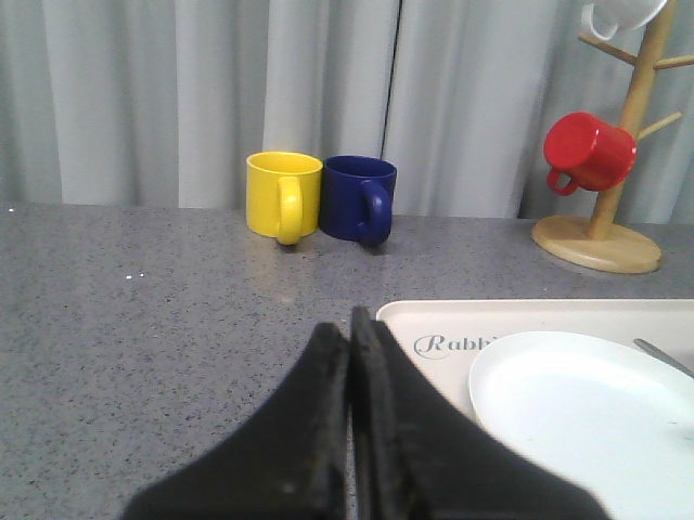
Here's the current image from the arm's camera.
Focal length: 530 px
> Between the red mug at <587, 148> and the blue mug at <358, 184>, which would min() with key set to pixel x return, the blue mug at <358, 184> or the red mug at <587, 148>?
The blue mug.
> A cursor meant for the red mug at <587, 148> was placed on the yellow mug at <283, 186> by mistake. Which direction, as seen in this photo, corrects it: right or left?
Right.
> If this photo were rotated 180 degrees, would the plate at <591, 408> end up right of centre?
No.
